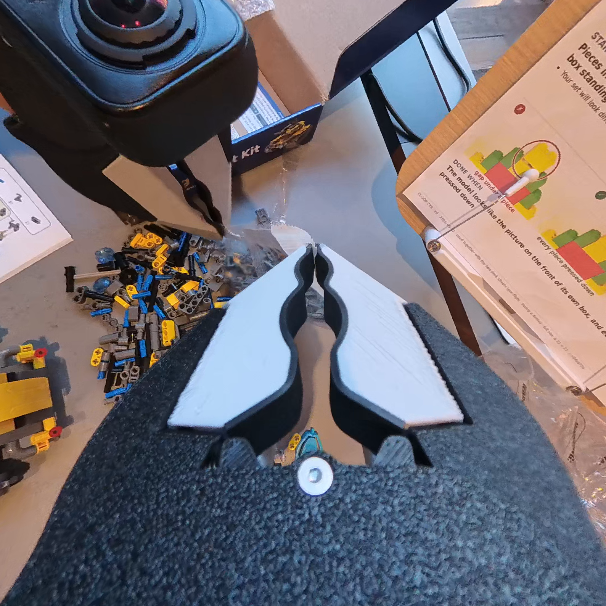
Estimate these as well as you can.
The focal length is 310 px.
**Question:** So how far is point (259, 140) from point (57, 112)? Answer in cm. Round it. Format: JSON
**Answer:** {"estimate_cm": 20}

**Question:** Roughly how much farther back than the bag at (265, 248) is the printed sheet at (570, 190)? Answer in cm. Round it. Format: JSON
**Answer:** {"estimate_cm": 4}

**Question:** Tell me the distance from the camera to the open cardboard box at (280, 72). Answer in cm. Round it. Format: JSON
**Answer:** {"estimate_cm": 33}

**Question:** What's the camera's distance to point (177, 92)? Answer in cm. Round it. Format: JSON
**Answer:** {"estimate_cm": 7}

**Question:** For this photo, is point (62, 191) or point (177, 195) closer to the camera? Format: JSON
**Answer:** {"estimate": "point (177, 195)"}

